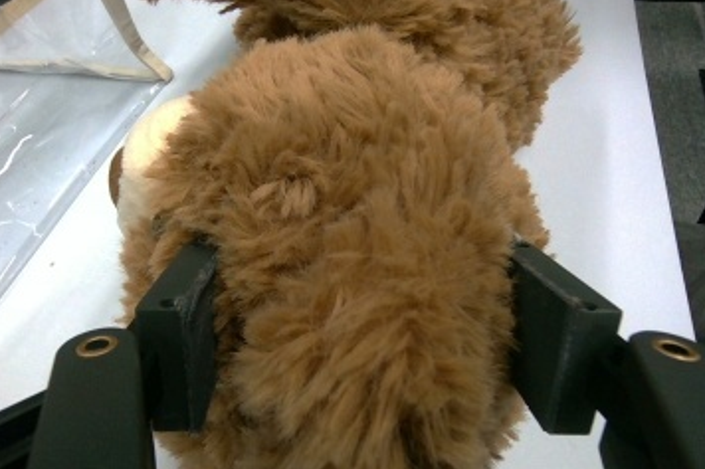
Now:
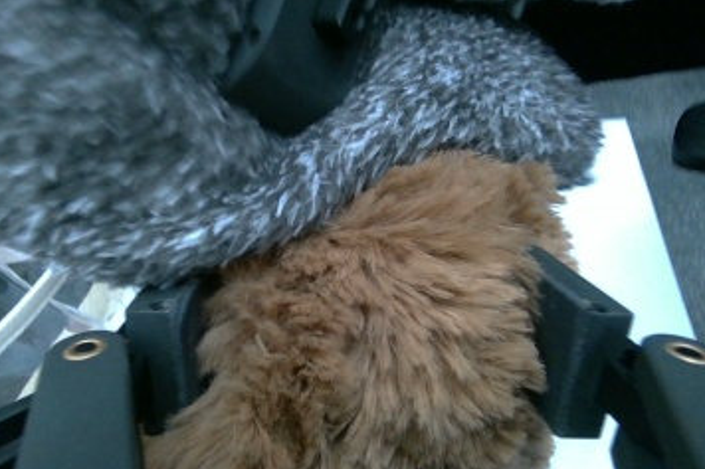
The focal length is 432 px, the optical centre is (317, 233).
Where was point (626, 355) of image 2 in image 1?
on the gripper
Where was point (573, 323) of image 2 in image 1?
on the gripper
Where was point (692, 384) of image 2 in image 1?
on the gripper
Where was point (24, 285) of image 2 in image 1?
out of view
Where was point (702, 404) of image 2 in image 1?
on the gripper
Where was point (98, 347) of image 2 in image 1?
on the gripper
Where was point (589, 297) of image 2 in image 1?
on the gripper
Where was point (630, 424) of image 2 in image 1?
on the gripper
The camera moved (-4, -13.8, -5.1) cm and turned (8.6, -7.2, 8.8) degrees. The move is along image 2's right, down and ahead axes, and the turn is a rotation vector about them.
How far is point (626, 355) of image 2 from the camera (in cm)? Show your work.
Same point in image 1: it moves with the camera, so can't triangulate
Estimated depth ≈ 7.0 cm
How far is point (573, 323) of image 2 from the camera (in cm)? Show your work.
Same point in image 1: it moves with the camera, so can't triangulate
Estimated depth ≈ 7.0 cm
